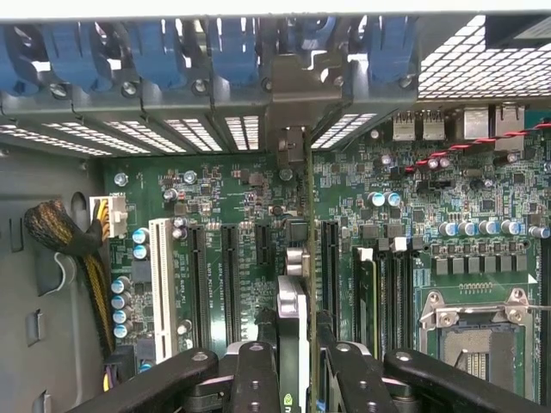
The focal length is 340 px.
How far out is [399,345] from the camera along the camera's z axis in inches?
8.50

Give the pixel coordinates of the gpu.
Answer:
[308,207]

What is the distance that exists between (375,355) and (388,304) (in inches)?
1.31

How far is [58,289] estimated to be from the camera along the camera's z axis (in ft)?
0.533

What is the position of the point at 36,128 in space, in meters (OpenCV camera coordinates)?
(-0.083, -0.029, 0.117)

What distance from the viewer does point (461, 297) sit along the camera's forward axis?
21.8 centimetres

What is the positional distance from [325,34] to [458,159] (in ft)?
0.526

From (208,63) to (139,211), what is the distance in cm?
13.5

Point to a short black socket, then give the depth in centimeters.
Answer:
(260, 246), 20.5 centimeters

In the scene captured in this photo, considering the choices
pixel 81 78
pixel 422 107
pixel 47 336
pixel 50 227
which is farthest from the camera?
pixel 422 107

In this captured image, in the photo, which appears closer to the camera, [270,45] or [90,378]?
[270,45]

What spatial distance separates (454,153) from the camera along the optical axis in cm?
21.3

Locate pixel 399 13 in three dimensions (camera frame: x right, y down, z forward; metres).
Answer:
(0.023, -0.037, 0.062)

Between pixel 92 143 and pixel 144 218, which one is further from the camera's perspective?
pixel 144 218

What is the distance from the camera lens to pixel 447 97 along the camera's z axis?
0.575 ft

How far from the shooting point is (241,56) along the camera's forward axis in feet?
0.289

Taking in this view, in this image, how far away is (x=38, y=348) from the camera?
152mm

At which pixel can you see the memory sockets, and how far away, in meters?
(387, 292), 0.214 meters

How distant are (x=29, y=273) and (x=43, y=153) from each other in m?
0.055

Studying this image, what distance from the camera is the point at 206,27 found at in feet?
0.287
